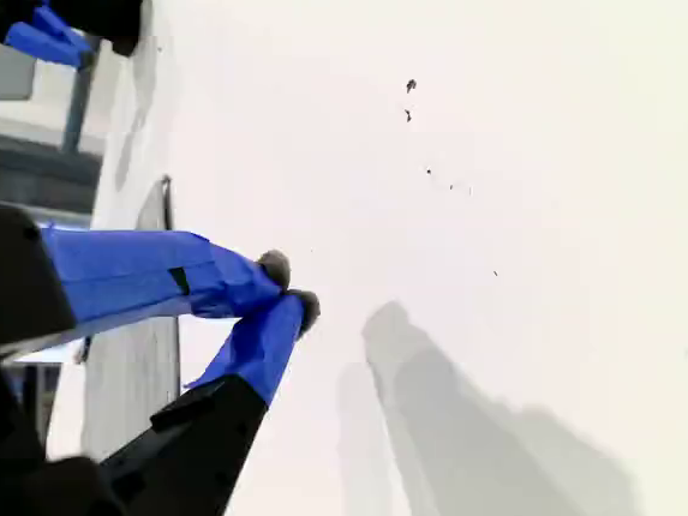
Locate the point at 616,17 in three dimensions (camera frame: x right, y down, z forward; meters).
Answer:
(0.049, -0.044, 0.099)

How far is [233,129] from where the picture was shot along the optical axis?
0.871 ft

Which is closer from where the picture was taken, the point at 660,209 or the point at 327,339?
the point at 660,209

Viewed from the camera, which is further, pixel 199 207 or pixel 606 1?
pixel 199 207

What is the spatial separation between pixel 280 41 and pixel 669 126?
0.173m

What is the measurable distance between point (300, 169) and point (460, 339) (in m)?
0.099

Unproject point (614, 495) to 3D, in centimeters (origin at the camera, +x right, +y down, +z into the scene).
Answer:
(4.5, 3.9, 9.2)

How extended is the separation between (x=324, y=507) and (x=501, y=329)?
0.284ft

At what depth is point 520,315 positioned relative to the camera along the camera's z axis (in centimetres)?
11.1

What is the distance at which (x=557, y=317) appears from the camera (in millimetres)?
104

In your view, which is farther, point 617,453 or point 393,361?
point 393,361

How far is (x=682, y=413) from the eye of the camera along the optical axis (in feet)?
0.276

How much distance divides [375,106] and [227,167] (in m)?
0.125

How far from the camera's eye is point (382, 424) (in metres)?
0.145

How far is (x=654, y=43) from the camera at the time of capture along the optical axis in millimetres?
92

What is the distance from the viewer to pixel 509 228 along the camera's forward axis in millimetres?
115

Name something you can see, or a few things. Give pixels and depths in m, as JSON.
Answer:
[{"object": "towel", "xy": [132, 369], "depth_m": 0.354}]

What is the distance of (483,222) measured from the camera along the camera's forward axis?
12.1 centimetres
